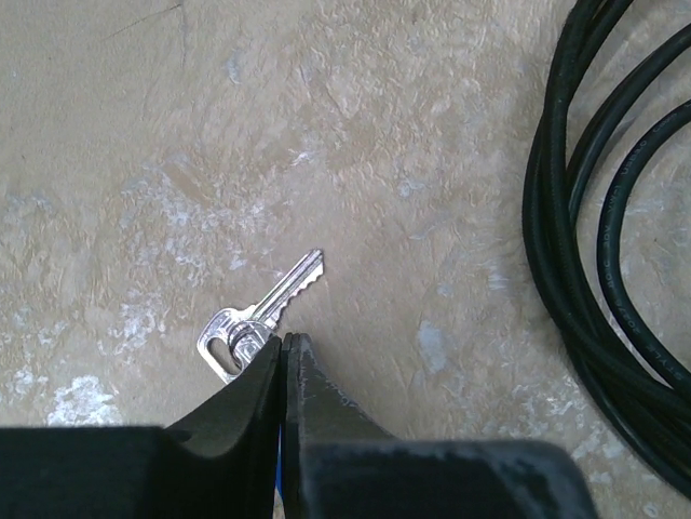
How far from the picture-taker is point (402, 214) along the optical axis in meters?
0.154

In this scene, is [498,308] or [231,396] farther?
[498,308]

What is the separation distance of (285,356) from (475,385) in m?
0.060

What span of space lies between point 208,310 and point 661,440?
0.140m

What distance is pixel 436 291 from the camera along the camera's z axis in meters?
0.151

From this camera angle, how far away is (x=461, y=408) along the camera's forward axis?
14.7 cm

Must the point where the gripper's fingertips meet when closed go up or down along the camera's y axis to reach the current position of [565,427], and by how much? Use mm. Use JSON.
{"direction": "down", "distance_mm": 25}

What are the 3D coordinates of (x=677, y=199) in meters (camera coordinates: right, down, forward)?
(0.101, -0.018, 0.148)

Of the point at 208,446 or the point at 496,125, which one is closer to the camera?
the point at 208,446

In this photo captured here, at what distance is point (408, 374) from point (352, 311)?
0.027 m

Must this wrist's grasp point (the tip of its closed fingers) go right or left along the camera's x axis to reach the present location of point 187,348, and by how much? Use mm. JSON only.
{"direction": "left", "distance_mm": 37}

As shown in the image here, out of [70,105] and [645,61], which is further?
[70,105]

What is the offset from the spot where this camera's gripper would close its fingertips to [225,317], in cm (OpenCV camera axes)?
(-2.3, -0.6, 0.9)

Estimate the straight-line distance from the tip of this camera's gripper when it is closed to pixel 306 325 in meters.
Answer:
0.009

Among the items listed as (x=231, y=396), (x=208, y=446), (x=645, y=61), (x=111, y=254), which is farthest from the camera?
(x=111, y=254)

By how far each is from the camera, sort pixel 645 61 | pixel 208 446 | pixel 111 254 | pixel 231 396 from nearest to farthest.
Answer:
pixel 208 446 < pixel 231 396 < pixel 645 61 < pixel 111 254

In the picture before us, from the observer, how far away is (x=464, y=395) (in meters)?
0.147

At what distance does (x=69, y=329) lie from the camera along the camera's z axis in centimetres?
16.0

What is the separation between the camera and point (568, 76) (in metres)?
0.136

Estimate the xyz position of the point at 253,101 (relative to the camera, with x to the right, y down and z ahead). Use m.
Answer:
(-0.033, -0.056, 0.162)

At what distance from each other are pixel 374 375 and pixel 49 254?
0.126 m

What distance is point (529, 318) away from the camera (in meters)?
0.148

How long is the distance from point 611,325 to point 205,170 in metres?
0.139

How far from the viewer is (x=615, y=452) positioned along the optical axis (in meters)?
0.142

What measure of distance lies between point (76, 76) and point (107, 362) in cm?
10.8

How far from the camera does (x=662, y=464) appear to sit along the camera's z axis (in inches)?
5.39

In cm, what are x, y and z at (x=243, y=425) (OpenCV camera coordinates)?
(-1.8, 2.9, 8.1)
